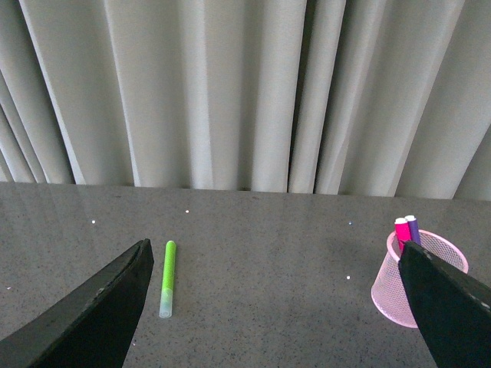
Could you tell me how far to the left or right the pink pen at column 403, row 233 is from the fingers? Answer in a sentence.

I need to move sideways to line up with the pink pen at column 403, row 233, and the move is 18.7 centimetres to the right.

How far must the jaws travel forward to reach the level of the purple pen at column 411, row 220? Answer in a sentence.

Along the tool axis, the purple pen at column 411, row 220 sits beyond the tool tip by 22.6 centimetres.

how far forward along the tool axis is the pink pen at column 403, row 233 relative to the finger tips
Answer in a sentence.

Projected onto the approach axis, the distance from the fingertips to the pink pen at column 403, row 233 comes to 22.1 centimetres.

left or right of the gripper, the purple pen at column 411, row 220? Answer in a sentence.

The purple pen at column 411, row 220 is positioned to the gripper's right.

